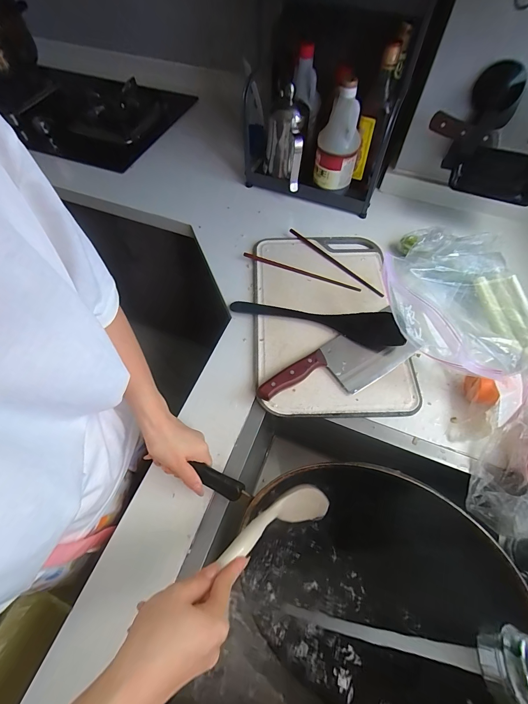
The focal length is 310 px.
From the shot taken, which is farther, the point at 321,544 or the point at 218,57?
the point at 218,57

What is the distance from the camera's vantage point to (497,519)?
38.8cm

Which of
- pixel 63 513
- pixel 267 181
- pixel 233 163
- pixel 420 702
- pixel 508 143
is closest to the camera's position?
pixel 63 513

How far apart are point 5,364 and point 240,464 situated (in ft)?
1.088

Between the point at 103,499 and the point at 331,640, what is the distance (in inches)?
14.22

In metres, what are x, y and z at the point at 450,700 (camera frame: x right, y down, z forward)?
(0.213, 0.397, 0.354)

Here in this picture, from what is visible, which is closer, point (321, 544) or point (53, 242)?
point (53, 242)

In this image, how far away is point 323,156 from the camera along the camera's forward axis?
2.116 feet

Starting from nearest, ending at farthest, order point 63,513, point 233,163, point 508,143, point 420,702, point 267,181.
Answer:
point 63,513 < point 420,702 < point 508,143 < point 267,181 < point 233,163

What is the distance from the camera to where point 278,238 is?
67.1 centimetres

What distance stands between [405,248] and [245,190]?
0.404 metres

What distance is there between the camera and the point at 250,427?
493mm

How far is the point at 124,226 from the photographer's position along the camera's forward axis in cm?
79.2

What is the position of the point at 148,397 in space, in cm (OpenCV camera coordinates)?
(-14.8, 5.8, 39.7)

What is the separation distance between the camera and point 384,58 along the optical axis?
53.2cm

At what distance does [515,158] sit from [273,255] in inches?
18.86

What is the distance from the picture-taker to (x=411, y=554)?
1.430ft

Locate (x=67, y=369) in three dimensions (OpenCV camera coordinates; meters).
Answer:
(-0.174, 0.015, 0.275)

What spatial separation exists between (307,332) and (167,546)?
1.274 feet

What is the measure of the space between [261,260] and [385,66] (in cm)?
40.0

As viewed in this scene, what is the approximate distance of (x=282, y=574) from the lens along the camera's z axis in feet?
1.512

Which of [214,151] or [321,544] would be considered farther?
[214,151]

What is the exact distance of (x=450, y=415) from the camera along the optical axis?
49.3 cm
